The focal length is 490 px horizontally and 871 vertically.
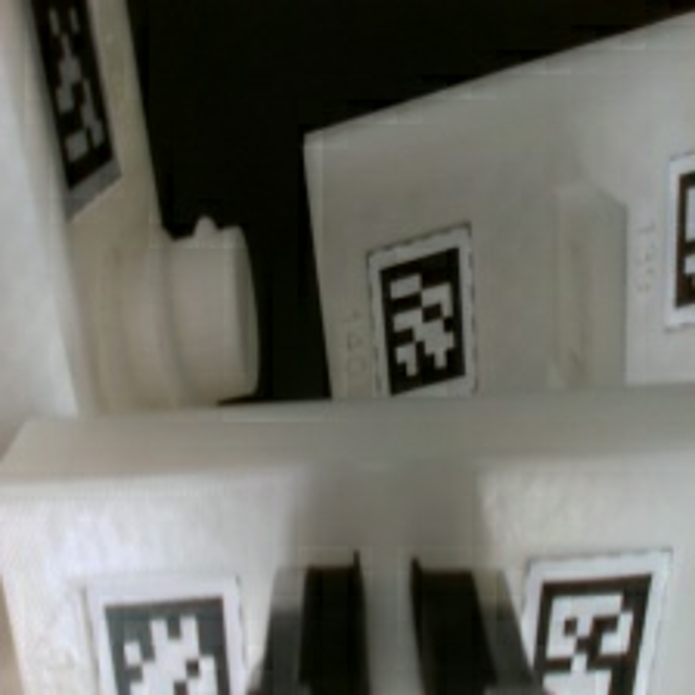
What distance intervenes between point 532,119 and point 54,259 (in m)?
0.101

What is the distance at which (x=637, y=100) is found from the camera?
4.59 inches

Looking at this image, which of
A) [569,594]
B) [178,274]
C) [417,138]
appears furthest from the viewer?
[417,138]

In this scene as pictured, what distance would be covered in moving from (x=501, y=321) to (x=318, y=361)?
5.0 centimetres

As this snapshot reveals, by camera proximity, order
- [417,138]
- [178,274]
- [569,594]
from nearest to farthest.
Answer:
1. [569,594]
2. [178,274]
3. [417,138]

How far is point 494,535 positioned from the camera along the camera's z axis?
7.4cm

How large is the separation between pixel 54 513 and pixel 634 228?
127mm

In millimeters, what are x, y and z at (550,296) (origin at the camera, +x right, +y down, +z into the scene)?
(50, -6, 124)

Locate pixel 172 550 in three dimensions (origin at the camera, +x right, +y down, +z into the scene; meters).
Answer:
(-0.027, 0.017, 0.073)

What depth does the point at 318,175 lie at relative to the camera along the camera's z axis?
118 millimetres

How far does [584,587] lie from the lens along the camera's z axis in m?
0.076

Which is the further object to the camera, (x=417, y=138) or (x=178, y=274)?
(x=417, y=138)

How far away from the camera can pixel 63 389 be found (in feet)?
0.265

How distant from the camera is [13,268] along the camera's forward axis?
3.06 inches

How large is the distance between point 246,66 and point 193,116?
15 mm

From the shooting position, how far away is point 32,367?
81mm

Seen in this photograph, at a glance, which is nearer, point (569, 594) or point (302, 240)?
point (569, 594)

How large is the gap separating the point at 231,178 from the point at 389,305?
45 mm

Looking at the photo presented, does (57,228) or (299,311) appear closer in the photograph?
(57,228)

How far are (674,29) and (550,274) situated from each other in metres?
0.042

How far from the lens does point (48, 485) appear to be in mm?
70

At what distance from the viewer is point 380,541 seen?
7.4 centimetres

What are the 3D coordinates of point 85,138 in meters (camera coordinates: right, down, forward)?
(-0.049, -0.021, 0.090)
